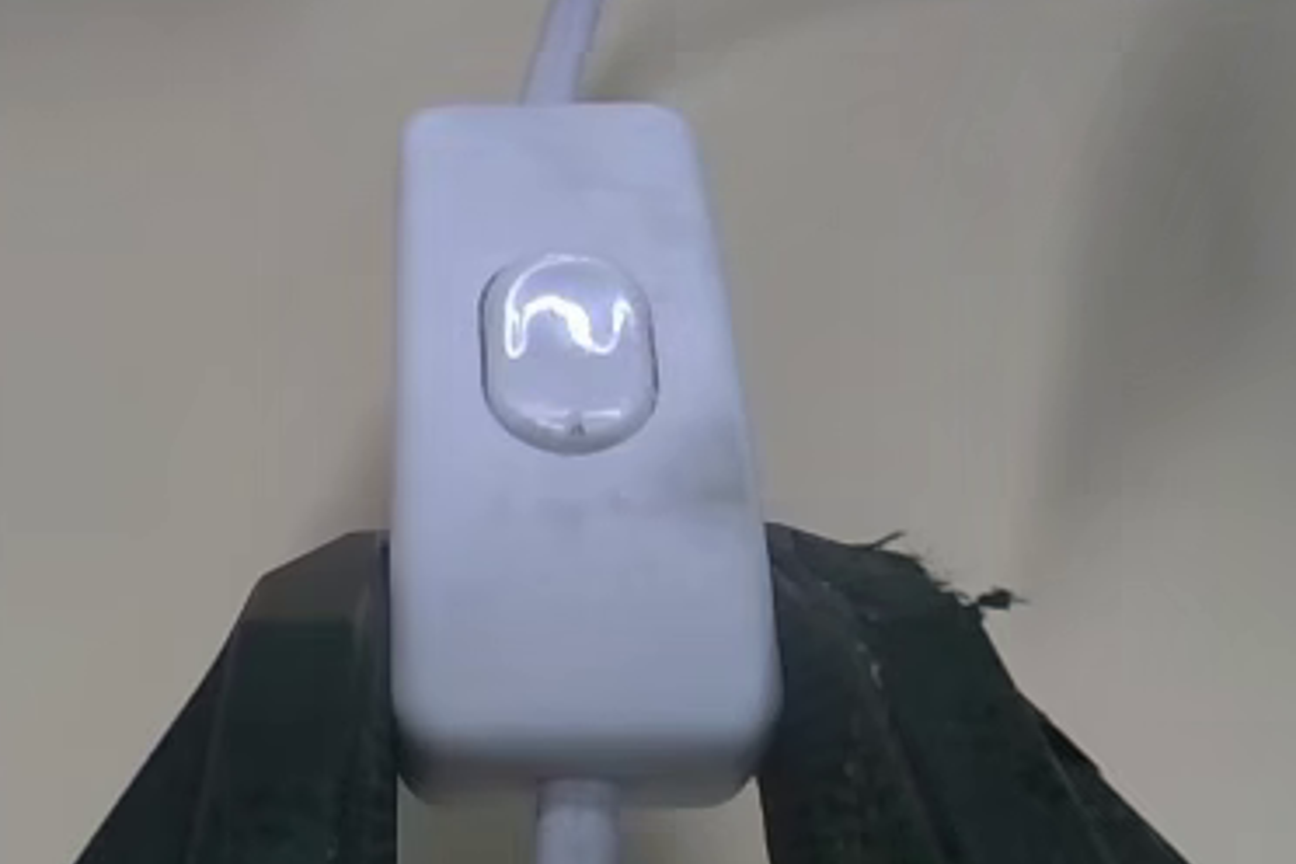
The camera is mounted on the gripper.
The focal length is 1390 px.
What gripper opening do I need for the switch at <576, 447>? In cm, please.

Somewhere near 2.2 centimetres.

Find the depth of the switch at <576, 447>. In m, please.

The camera is 0.086 metres from the switch at <576, 447>.

